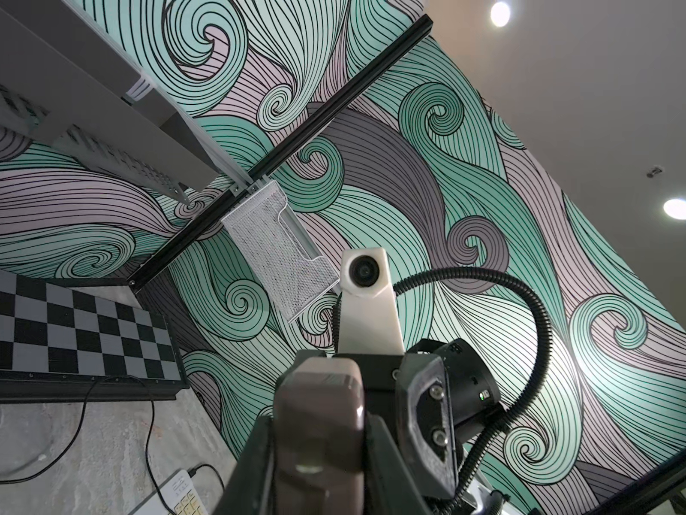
1. Which one is closer to the lens, the surface at (230, 205) or the surface at (285, 295), in this image?
The surface at (285, 295).
2. How far does the surface at (244, 452) lie from the point of view of this shot? Answer in millimetres.
72 millimetres.
3. Length of the straight line joining the surface at (46, 478) and the surface at (493, 216)? Answer in millimetres.
894 millimetres.
4. Can you tell how far the surface at (493, 216) is from the camera? Answer in millimetres.
719 millimetres.
